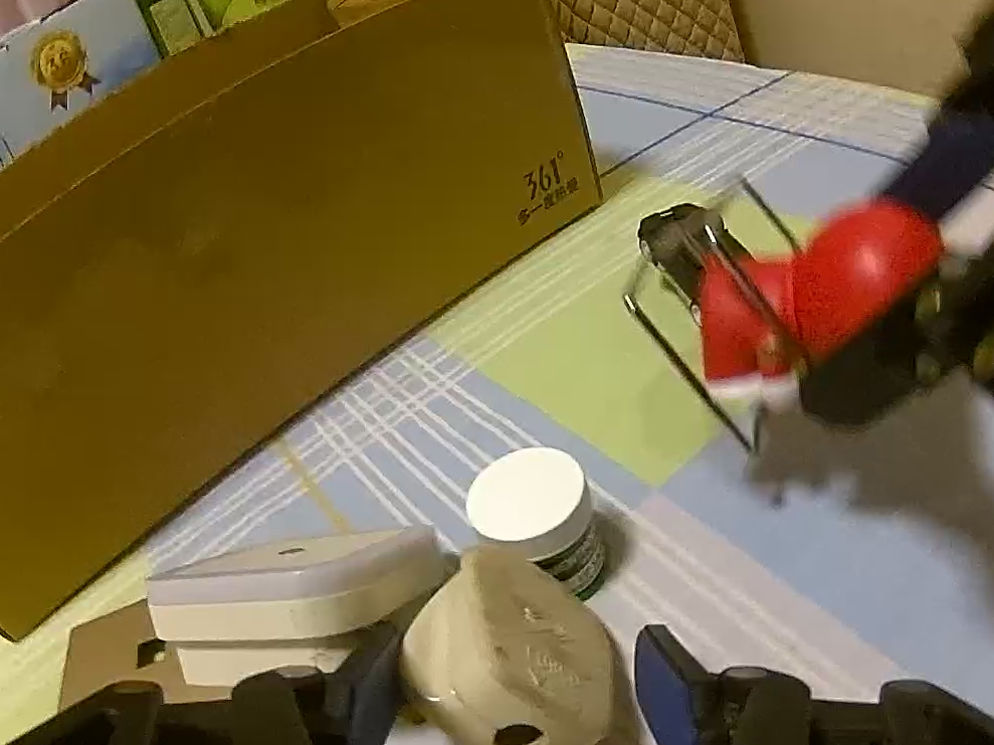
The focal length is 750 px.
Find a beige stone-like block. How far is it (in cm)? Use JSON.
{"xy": [511, 675], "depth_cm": 14.0}
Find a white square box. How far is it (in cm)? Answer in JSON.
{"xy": [294, 589], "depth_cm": 14.8}
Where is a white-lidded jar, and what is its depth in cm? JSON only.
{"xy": [536, 514], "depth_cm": 18.1}
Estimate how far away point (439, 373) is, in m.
0.288
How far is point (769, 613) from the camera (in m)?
0.178
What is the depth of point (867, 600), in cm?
17.1
